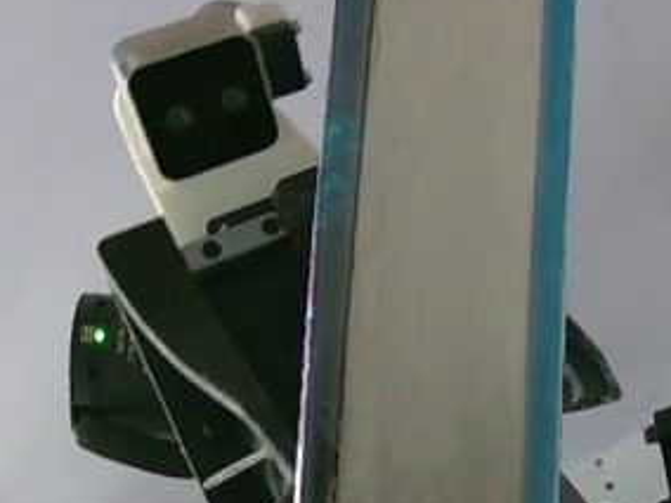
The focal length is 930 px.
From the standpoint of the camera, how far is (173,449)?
1.179ft

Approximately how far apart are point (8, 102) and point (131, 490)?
37.9cm

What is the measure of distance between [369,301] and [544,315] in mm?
17

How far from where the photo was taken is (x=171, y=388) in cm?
26.3

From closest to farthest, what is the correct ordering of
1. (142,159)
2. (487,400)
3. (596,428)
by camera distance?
(487,400)
(142,159)
(596,428)

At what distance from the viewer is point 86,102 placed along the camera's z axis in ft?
2.58

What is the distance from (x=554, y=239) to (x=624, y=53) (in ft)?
2.31

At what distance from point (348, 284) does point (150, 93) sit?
214 millimetres

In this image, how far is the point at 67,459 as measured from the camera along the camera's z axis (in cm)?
90.7

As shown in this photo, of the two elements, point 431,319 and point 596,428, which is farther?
point 596,428

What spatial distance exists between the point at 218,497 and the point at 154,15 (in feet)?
1.88

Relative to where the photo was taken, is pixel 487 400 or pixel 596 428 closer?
pixel 487 400

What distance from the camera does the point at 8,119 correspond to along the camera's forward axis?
798 millimetres

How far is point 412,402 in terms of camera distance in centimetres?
8.6

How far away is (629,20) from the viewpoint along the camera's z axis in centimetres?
73.1

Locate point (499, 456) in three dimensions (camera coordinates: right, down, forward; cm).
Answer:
(1.5, 1.9, 8.4)

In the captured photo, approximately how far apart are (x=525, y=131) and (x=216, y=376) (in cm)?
15.7

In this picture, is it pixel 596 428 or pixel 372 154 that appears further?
pixel 596 428

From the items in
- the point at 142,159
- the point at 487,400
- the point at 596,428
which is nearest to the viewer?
the point at 487,400

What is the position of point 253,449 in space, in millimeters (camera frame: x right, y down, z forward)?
(-22, 55, 258)

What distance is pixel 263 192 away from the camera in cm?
30.4

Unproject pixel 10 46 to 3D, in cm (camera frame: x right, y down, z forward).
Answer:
(-25.4, -16.0, 77.7)

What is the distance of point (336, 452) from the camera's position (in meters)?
0.09
